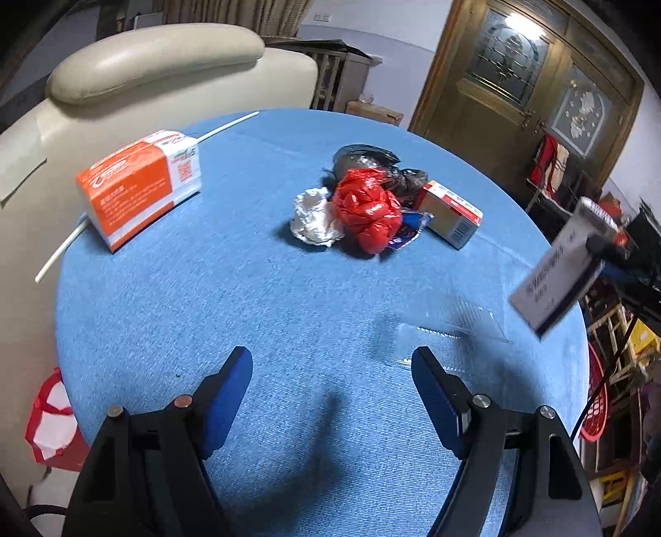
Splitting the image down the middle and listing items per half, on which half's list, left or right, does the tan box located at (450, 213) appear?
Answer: Right.
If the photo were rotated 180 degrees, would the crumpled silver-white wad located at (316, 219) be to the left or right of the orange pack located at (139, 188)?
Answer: Left.
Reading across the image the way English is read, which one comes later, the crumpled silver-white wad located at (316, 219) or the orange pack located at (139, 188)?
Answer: The crumpled silver-white wad.
